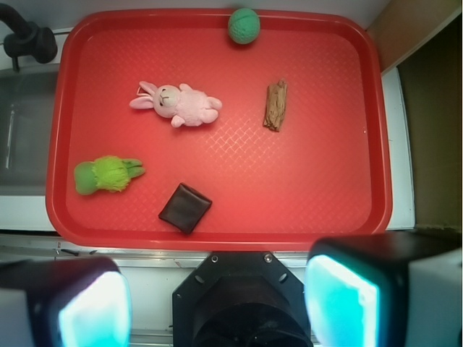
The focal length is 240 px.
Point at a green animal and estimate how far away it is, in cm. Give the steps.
Location: (111, 173)
Edge pixels: (74, 177), (145, 170)
Span in the image = √((145 − 74)² + (177 − 170)²) = 71 px
Real span ≈ 7.7 cm
Depth = focal length × real span ÷ span in the image = 240 × 7.7 ÷ 71 = 26.0 cm
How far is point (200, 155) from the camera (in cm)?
29.0
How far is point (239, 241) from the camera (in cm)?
27.0
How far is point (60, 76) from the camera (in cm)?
29.1
